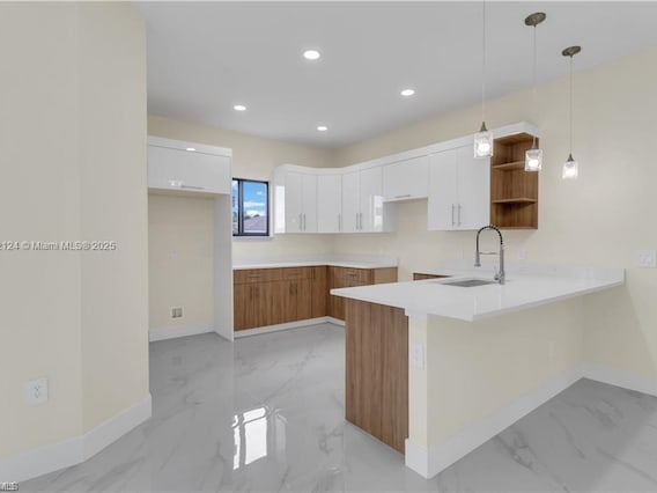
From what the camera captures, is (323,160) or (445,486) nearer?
(445,486)

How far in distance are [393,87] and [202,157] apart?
7.46 feet

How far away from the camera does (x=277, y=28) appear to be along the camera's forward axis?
2.60 m

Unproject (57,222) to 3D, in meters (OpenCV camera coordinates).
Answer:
(-1.46, -0.13, 1.94)

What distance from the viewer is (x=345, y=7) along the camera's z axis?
2.36 meters

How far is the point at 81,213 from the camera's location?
2.02m

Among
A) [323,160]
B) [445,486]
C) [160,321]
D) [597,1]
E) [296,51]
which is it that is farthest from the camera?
[323,160]

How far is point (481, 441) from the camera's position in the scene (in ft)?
6.98

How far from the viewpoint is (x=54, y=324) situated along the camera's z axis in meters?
1.94

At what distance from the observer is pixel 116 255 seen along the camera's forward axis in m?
2.27

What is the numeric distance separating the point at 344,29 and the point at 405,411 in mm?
2606

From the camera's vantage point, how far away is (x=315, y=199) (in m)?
5.45

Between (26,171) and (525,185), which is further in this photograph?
(525,185)

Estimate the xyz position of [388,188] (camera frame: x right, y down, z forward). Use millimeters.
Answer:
(788, -771, 4691)

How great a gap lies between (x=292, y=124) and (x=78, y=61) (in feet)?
9.70

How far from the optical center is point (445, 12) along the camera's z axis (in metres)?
2.40

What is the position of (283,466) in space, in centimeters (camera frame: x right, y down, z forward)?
(-24, 120, 194)

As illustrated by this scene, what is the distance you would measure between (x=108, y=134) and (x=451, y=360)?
7.97ft

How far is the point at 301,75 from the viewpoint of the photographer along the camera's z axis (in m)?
3.35

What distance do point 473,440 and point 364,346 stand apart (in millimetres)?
818

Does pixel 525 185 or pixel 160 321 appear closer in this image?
pixel 525 185

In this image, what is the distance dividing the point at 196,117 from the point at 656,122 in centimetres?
465

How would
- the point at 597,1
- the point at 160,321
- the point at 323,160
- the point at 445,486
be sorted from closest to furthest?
the point at 445,486 → the point at 597,1 → the point at 160,321 → the point at 323,160
